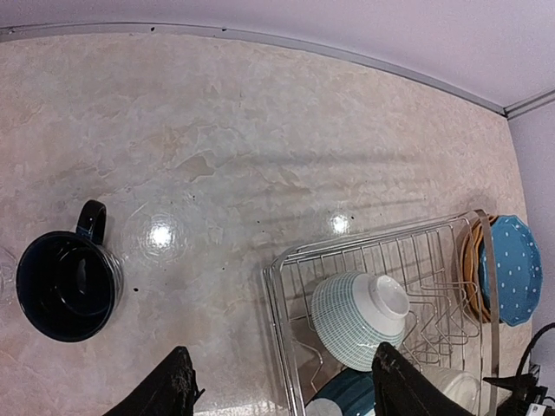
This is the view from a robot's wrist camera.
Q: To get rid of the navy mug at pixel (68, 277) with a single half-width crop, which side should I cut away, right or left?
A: Left
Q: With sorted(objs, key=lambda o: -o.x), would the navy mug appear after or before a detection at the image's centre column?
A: After
